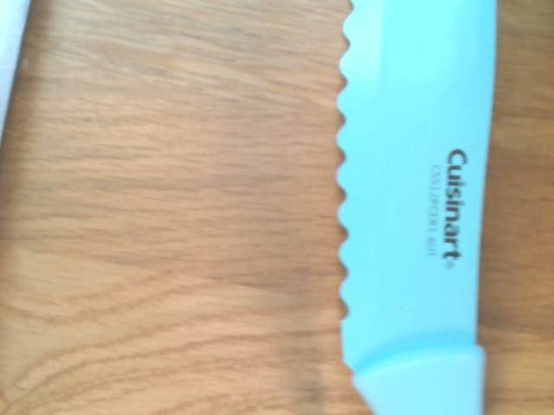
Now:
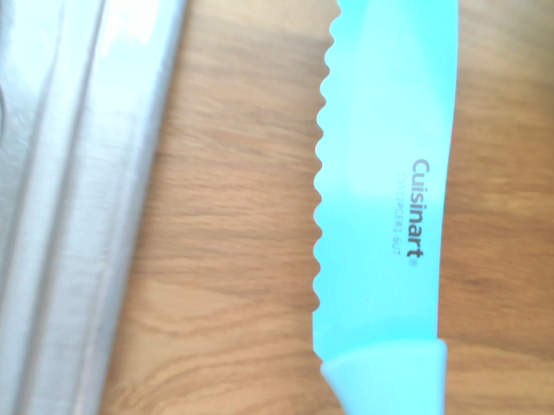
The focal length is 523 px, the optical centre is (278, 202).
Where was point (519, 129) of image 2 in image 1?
[510, 35]
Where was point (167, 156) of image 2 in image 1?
[38, 80]
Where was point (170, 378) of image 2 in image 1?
[49, 377]
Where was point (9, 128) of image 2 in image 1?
out of view
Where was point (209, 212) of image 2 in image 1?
[96, 154]
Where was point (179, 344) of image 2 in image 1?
[59, 332]
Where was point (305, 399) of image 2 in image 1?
[231, 400]
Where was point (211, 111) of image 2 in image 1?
[97, 18]
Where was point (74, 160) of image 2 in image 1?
out of view
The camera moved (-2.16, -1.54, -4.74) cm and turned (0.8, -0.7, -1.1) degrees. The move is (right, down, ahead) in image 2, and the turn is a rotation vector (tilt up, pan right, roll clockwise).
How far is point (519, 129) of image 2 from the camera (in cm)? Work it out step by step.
Same point in image 1: (510, 35)
Lens distortion: small
Without the rotation = (510, 35) rotated by (-0.8, 0.7, 1.1) degrees = (520, 47)
Shift in y = 47 − 129 = -82 px
Pixels from centre = 47 − 202 = -155 px
Depth = (focal length × move down − pixels from centre × move ahead) ÷ shift = (523 × (-1.54) − (-155) × (-4.74)) ÷ (-82) = (-805.42 − 734.7) ÷ (-82) = -1540.12 ÷ (-82) = 18.8 cm
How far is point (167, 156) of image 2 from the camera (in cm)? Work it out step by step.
Same point in image 1: (38, 80)
Lens distortion: small
Without the rotation = (38, 80) rotated by (-0.8, 0.7, 1.1) degrees = (49, 84)
Shift in x = 49 − 167 = -118 px
Pixels from centre = 49 − 278 = -229 px
Depth = (focal length × move right − pixels from centre × move ahead) ÷ shift = (523 × (-2.16) − (-229) × (-4.74)) ÷ (-118) = (-1129.68 − 1085.46) ÷ (-118) = -2215.14 ÷ (-118) = 18.8 cm
